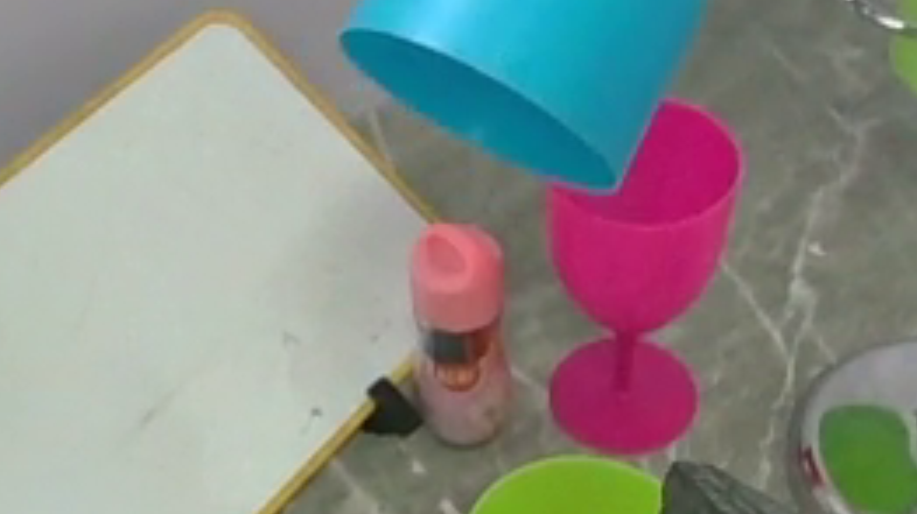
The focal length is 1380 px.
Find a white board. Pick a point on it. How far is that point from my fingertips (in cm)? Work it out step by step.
Where the fingertips would meet: at (316, 490), depth ≈ 14.9 cm
White board: at (124, 351), depth ≈ 65.9 cm
Forward = object depth - fingertip depth = 65.9 - 14.9 = 51.0 cm
Right of the fingertips ≈ -8.8 cm
Down from the fingertips ≈ -0.2 cm
Total distance = sqrt(forward^2 + right^2 + down^2) = sqrt(51.0^2 + (-8.8)^2 + (-0.2)^2) = 51.8 cm
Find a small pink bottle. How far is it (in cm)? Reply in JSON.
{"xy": [453, 263], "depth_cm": 60.8}
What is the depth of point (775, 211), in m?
0.78
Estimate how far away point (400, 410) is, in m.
0.69
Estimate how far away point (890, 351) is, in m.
0.68
